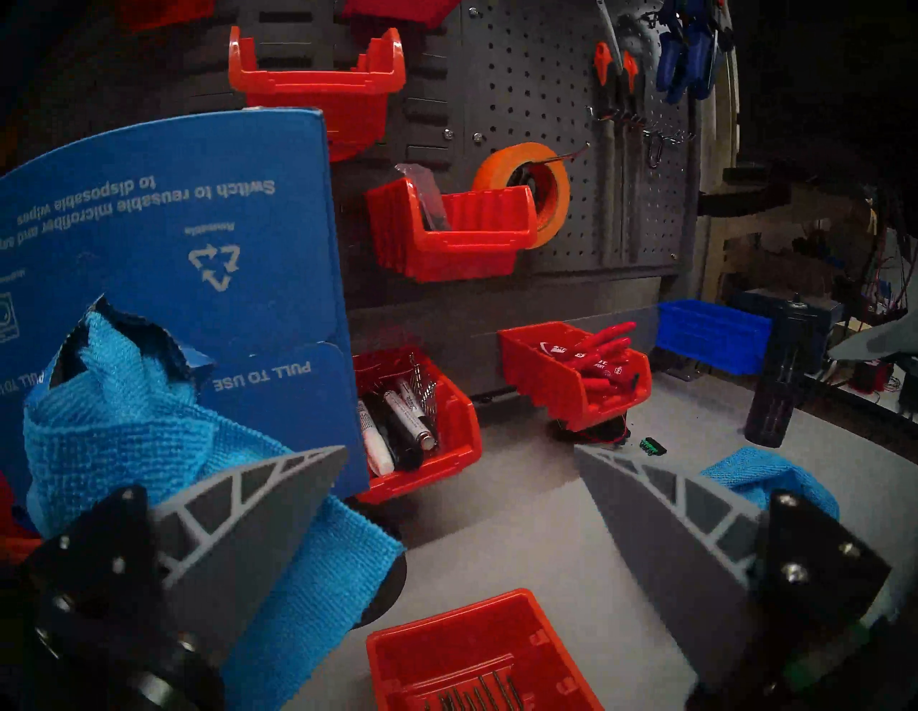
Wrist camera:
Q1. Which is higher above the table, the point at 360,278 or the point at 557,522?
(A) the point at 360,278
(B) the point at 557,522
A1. (A)

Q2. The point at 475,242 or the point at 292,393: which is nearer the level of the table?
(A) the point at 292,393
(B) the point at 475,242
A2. (A)

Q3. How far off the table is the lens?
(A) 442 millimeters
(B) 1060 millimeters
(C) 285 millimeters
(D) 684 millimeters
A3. (C)

